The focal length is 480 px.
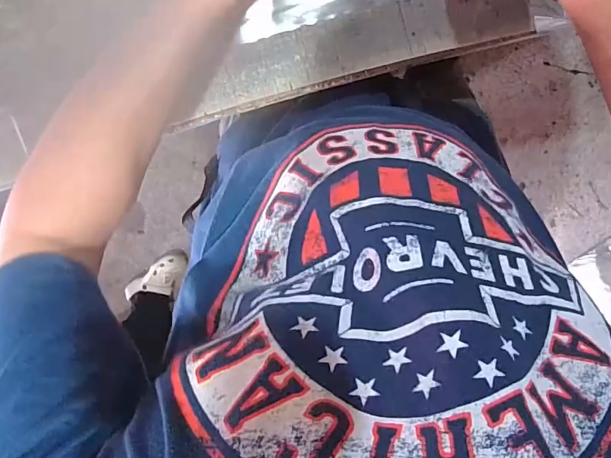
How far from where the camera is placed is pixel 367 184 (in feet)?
0.895

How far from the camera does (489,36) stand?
1.293 ft

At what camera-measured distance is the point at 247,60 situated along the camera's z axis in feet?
1.373

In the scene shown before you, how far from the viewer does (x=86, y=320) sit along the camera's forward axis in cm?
25.8

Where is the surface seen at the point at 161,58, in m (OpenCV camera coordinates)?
(-0.089, -0.101, 0.268)

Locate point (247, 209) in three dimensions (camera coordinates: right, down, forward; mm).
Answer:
(-41, -13, 337)

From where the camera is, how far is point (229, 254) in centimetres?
32.3

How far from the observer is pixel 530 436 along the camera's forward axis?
0.511 feet

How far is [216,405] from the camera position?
0.193 m

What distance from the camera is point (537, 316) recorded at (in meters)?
0.213

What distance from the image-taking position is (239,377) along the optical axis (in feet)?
0.661
